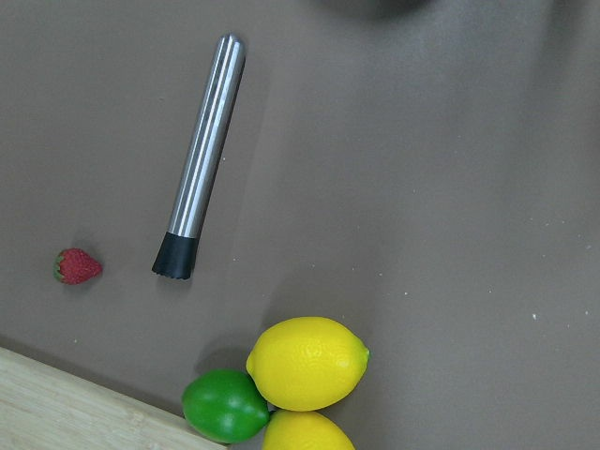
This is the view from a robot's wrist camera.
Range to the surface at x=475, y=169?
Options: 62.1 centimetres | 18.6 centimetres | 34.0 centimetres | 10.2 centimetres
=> 34.0 centimetres
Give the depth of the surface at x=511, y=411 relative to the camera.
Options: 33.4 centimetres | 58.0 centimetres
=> 33.4 centimetres
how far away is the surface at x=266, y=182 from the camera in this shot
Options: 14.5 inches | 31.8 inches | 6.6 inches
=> 14.5 inches
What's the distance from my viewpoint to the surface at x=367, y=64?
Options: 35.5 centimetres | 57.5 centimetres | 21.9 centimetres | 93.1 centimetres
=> 35.5 centimetres
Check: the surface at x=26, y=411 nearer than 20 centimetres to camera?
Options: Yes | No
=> No
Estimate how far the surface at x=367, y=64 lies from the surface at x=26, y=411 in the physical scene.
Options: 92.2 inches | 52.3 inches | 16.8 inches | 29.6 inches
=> 16.8 inches
